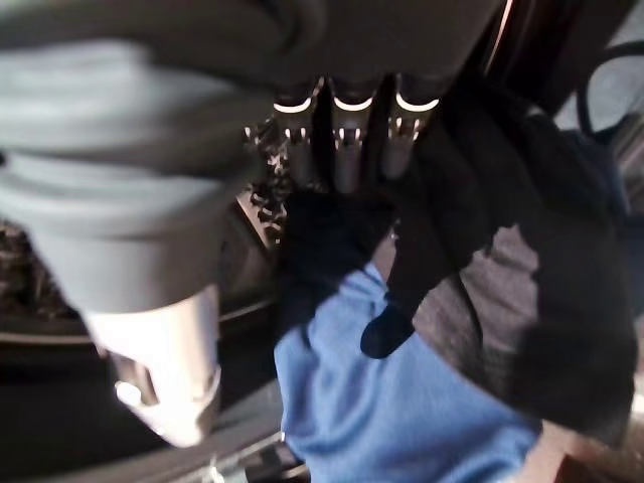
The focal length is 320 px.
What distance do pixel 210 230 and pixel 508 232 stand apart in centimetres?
13.1

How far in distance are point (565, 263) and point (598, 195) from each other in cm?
3.2

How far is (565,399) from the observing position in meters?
0.14

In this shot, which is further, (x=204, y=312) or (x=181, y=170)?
(x=204, y=312)

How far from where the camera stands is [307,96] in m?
0.10

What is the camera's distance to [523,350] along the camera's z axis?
139 millimetres

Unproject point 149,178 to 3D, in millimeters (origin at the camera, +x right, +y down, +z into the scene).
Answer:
(-28, -14, 56)

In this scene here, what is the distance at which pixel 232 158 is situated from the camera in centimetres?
6.5

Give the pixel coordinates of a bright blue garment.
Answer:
(403, 403)

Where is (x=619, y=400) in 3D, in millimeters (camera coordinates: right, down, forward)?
(130, 60, 131)

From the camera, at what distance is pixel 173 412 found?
98 mm

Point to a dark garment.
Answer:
[504, 252]

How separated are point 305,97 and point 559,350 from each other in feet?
0.48

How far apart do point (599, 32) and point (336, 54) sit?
0.524ft

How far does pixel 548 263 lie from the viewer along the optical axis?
13.6 centimetres

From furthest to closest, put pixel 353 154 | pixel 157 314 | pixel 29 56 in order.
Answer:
1. pixel 353 154
2. pixel 157 314
3. pixel 29 56

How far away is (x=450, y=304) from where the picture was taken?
0.14 metres

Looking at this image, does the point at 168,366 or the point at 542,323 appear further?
the point at 542,323

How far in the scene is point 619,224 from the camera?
0.492 feet
